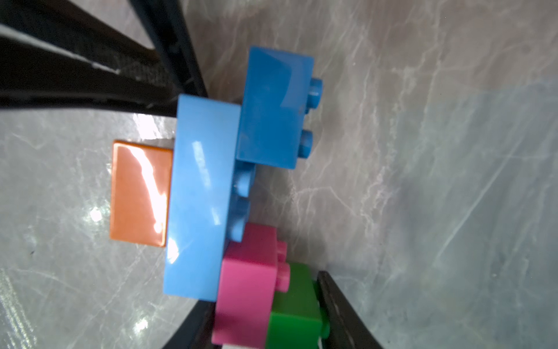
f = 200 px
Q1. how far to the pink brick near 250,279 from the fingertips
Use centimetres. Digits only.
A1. 3.2

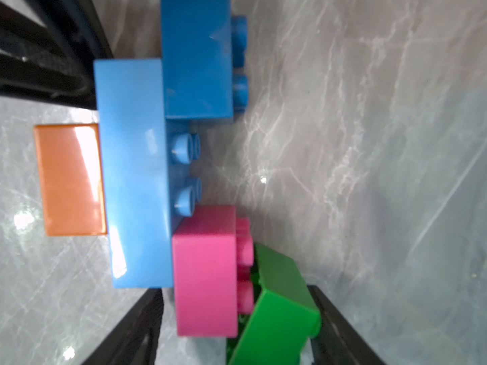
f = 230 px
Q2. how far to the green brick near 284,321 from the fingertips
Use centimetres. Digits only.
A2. 2.9

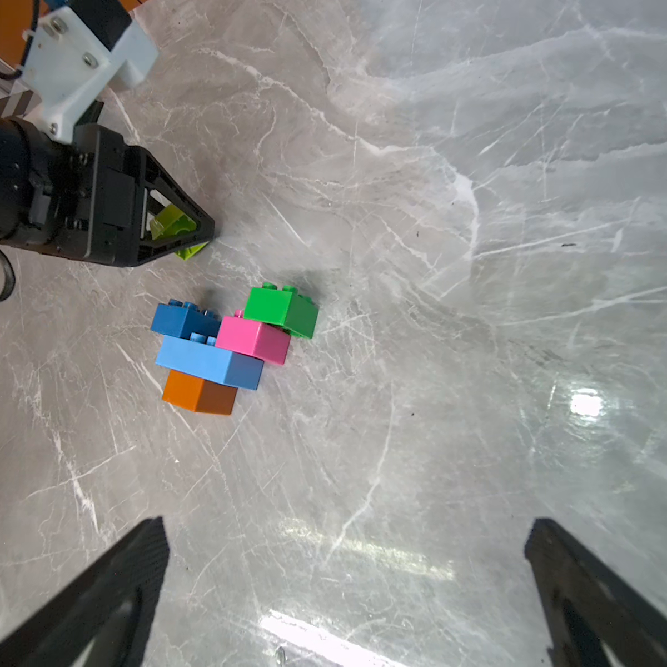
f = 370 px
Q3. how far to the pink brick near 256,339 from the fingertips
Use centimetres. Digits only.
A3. 14.3

